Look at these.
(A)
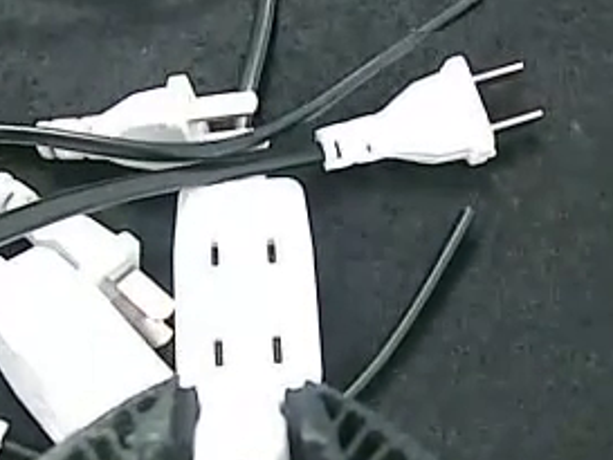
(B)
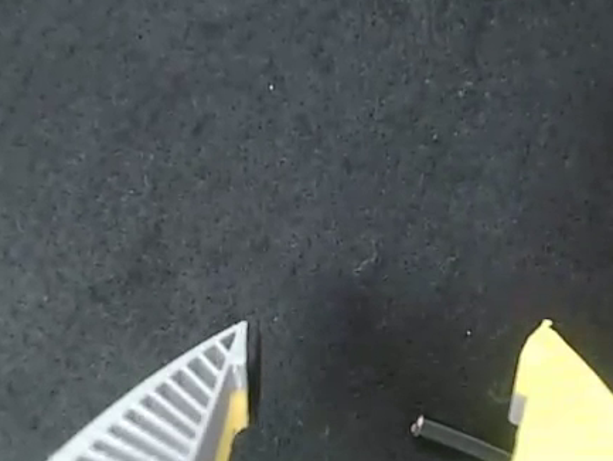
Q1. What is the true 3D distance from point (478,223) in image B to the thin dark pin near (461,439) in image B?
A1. Estimated: 0.051 m.

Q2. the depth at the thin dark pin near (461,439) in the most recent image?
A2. Estimated at 0.153 m.

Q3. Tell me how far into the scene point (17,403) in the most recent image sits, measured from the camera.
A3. Point (17,403) in the most recent image sits about 0.151 m away.

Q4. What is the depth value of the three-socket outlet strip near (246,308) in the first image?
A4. About 0.207 m from the camera.

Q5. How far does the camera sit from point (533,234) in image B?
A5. Depth: 0.155 m.

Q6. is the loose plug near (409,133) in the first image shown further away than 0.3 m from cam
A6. no

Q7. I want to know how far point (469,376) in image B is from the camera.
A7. It's about 0.154 m away.

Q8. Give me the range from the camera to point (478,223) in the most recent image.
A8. Approximately 0.155 m.

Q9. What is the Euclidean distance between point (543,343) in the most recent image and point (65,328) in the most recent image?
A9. About 0.106 m.

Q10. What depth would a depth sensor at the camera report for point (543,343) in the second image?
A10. That's 0.110 m.

